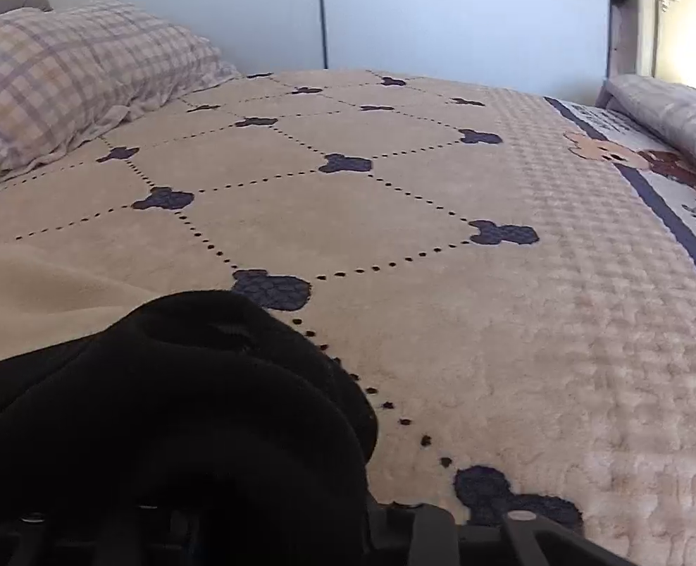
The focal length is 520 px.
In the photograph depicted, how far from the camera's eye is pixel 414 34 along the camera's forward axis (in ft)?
4.71

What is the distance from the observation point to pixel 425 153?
1.970 ft

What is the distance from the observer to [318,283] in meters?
0.34

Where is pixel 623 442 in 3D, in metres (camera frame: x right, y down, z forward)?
(0.129, 0.067, 0.209)

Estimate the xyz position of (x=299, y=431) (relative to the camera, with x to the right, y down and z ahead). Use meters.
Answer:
(-0.010, 0.030, 0.105)

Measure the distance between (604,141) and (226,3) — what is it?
4.184 feet

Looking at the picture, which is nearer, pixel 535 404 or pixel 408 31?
pixel 535 404

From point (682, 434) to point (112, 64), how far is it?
92.6 centimetres

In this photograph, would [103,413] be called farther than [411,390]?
No

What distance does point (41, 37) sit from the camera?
662mm

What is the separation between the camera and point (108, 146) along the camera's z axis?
2.237ft

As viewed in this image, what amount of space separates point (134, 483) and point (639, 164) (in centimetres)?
71.1

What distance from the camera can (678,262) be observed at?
37.7cm

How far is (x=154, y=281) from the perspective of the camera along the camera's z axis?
337 millimetres

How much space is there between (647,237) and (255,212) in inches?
13.77

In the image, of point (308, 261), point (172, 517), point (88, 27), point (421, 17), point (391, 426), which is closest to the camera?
point (172, 517)

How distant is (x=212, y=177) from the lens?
1.744 feet

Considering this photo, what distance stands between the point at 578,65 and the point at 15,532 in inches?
65.58

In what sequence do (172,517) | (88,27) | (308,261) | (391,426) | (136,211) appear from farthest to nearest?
(88,27) → (136,211) → (308,261) → (391,426) → (172,517)

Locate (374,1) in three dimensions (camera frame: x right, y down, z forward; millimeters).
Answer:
(104, -840, 1402)

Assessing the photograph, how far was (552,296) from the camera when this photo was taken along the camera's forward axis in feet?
1.06

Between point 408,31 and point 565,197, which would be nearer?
point 565,197

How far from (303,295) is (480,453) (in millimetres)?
153
